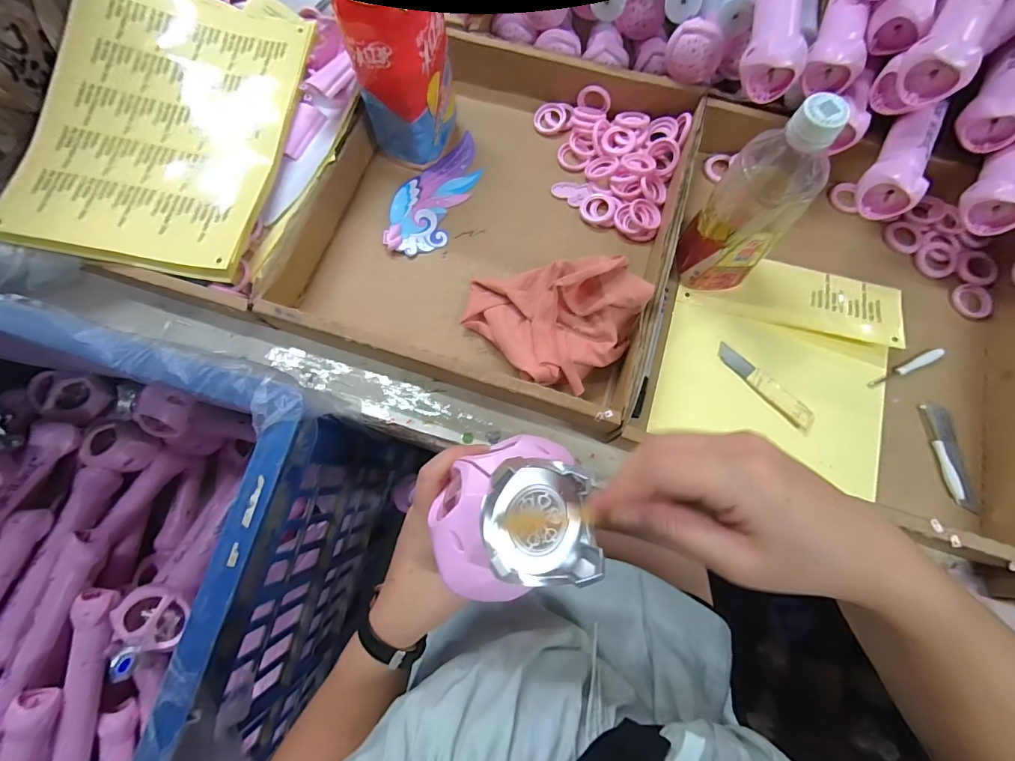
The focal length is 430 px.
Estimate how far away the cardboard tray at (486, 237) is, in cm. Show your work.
Opposite edges: (293, 229), (647, 348)
Actual size across the line of sight: about 37.9 cm
Size in pixels = sqrt((647 - 293)^2 + (348 - 229)^2) = 373 px
Distance = focal length * actual size / size in pixels = 430 * 37.9 / 373 = 43.7 cm
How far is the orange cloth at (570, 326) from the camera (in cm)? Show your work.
Opposite edges: (461, 321), (638, 321)
Actual size across the line of sight: about 16.6 cm
Size in pixels = 638 - 461 = 177 px
Distance = focal length * actual size / size in pixels = 430 * 16.6 / 177 = 40.3 cm
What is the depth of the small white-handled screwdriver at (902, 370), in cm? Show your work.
Opposite edges: (867, 384), (945, 350)
Actual size across the line of sight: about 8.3 cm
Size in pixels = sqrt((945 - 867)^2 + (384 - 350)^2) = 85 px
Distance = focal length * actual size / size in pixels = 430 * 8.3 / 85 = 42.0 cm
